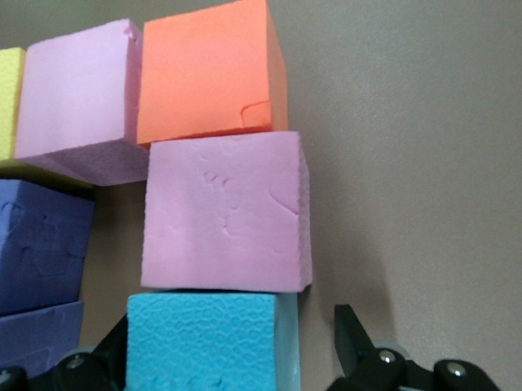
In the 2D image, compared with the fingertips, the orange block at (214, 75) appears higher.
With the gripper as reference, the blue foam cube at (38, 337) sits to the left.
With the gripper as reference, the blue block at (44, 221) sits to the left.
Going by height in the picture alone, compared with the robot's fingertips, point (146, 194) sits higher.
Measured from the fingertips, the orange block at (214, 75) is 116 mm away.
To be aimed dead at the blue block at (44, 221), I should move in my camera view up.
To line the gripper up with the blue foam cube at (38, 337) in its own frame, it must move 9 mm down.
